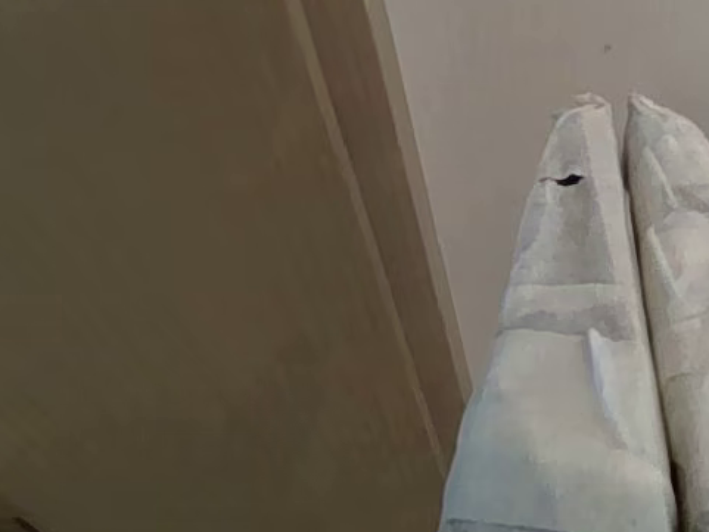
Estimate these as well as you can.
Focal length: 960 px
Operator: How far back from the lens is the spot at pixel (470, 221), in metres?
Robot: I'd estimate 0.563 m.
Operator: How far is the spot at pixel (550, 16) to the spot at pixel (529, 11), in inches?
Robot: My estimate is 0.5 in.
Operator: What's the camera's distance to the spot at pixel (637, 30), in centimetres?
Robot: The camera is 44.8 cm from the spot at pixel (637, 30).
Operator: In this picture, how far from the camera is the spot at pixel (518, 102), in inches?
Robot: 19.1 in.
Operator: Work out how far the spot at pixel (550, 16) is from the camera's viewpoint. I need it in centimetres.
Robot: I'd estimate 43.7 cm.
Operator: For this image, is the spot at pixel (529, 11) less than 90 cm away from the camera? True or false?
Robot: true
